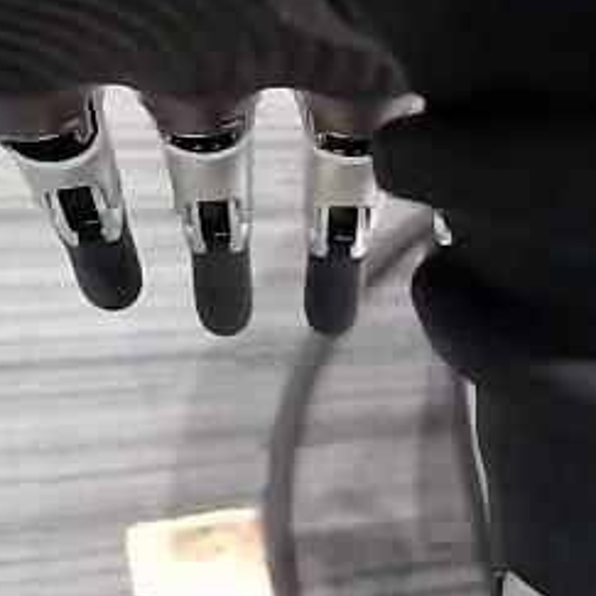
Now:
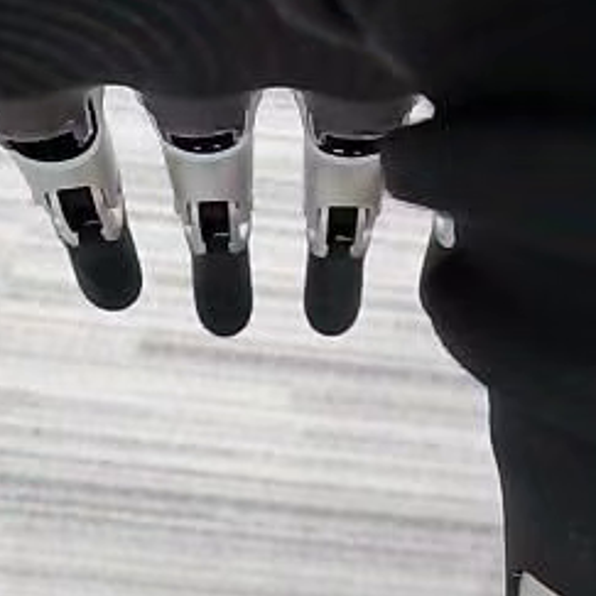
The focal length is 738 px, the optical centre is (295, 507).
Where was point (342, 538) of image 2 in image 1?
[45, 388]
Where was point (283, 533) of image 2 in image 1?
out of view
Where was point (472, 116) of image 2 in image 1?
on the gripper
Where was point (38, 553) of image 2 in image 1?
out of view
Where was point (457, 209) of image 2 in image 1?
on the gripper
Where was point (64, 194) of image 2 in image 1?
on the gripper
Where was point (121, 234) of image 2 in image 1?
on the gripper
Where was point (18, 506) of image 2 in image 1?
out of view
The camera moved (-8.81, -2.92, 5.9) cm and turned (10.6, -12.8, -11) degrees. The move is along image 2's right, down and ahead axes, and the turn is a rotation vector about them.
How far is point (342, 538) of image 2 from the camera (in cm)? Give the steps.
Match in image 1: (45, 388)
Lens distortion: small
With the camera's turn undone = (45, 388) rotated by (-10.6, 12.8, 11) degrees = (233, 500)
Disparity in x = 233 - 342 = -109 px
Pixels from centre = 233 - 295 = -62 px
Depth = (focal length * move right - pixels from centre * move ahead) / disparity = (738 * (-8.81) - (-62) * 5.9) / (-109) = (-6501.78 - (-365.8)) / (-109) = -6135.98 / (-109) = 56.3 cm
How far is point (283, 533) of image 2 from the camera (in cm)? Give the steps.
Match in image 1: out of view, so can't triangulate
Estimated depth: about 56.8 cm
